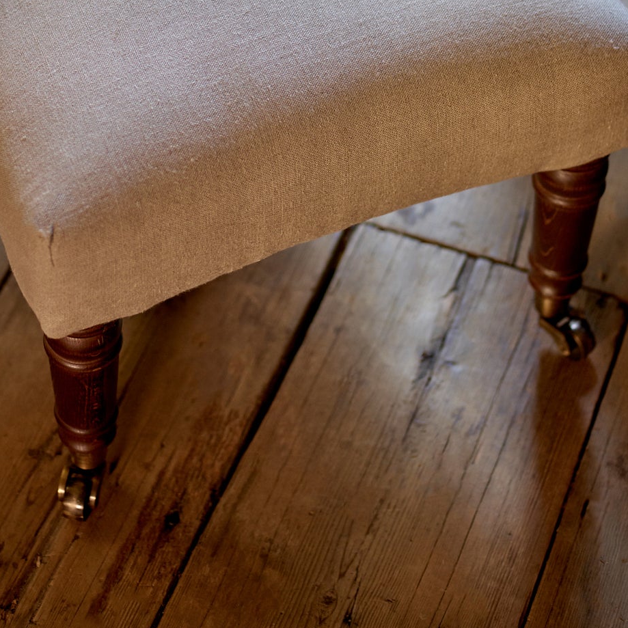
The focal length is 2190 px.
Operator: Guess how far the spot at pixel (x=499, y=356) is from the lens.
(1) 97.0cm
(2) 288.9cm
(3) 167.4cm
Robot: 3
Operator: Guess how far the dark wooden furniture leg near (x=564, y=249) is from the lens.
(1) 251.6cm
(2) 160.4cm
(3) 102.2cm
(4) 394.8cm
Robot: 2
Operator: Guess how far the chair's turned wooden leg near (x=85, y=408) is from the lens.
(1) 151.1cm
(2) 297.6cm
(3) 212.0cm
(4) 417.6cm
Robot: 1
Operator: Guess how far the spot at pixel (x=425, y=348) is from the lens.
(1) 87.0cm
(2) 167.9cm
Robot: 2
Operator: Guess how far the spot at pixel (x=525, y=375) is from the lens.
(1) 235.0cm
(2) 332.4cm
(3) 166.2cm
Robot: 3
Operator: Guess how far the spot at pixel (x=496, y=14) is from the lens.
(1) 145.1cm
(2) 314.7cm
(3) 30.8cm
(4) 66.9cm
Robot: 1
